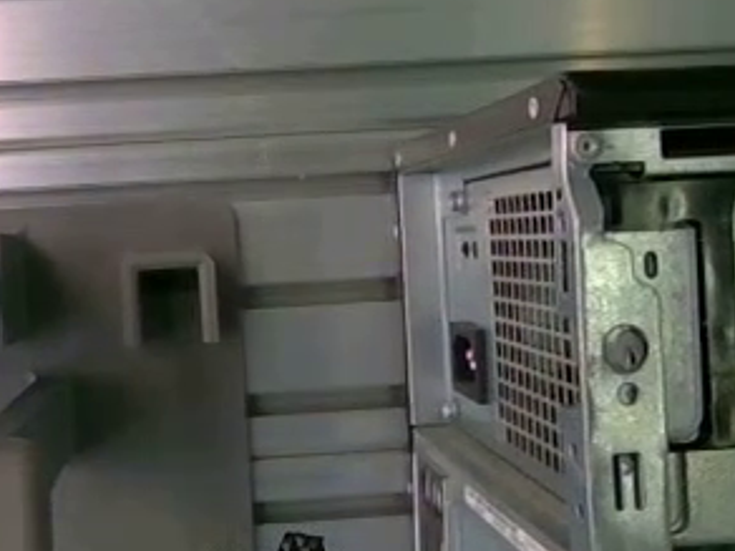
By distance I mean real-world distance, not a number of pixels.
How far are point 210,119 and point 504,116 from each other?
0.489 feet

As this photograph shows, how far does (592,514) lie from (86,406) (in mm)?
201

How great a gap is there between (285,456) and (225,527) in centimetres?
3.3

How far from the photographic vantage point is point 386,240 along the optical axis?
374 mm

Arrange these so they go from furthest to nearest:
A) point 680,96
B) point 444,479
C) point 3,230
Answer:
1. point 3,230
2. point 444,479
3. point 680,96

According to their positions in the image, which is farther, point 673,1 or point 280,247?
point 673,1

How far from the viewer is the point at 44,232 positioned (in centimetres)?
34.7

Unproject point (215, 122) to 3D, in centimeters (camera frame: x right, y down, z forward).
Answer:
(-5.6, -5.7, 36.2)

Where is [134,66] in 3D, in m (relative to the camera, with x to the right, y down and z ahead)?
(-0.085, -0.077, 0.355)

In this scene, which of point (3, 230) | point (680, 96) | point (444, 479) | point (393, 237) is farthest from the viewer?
point (393, 237)

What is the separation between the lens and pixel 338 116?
37.0 cm

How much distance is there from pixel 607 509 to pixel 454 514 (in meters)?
0.11

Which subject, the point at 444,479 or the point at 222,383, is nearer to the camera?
the point at 444,479

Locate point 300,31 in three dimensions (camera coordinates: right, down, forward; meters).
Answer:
(-0.025, -0.091, 0.366)

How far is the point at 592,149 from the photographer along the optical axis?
0.21m

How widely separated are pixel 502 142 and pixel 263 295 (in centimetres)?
14.1

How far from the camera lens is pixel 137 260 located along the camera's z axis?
0.32 m

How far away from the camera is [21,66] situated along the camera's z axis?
0.35m

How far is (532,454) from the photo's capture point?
0.941ft

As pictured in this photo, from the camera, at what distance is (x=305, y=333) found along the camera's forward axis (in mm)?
370

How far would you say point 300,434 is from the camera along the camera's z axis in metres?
0.37

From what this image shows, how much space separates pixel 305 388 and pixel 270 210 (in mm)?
67

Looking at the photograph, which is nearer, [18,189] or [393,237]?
[18,189]
